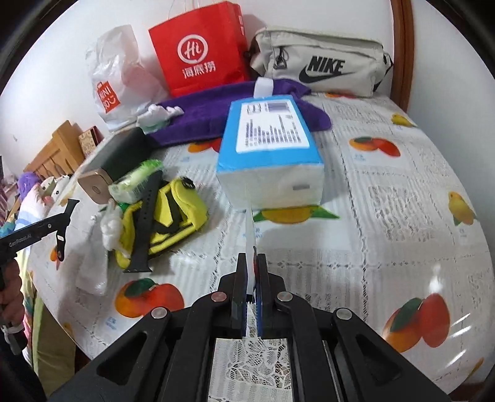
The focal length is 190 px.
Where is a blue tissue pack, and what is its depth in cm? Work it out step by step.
Position in the image: (269, 154)
Endpoints: (217, 158), (317, 147)
Apparent size = √((317 − 217)² + (158 − 147)²) = 101 px
Physical size ≈ 8.5 cm
Distance from the camera = focal length × physical size / apparent size = 190 × 8.5 / 101 = 16.0 cm
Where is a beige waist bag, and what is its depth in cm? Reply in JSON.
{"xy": [318, 62], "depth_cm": 31.7}
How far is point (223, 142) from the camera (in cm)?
17.4
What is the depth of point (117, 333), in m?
0.118
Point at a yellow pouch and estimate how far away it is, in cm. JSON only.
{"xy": [182, 213], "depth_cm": 17.2}
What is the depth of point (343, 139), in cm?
24.3
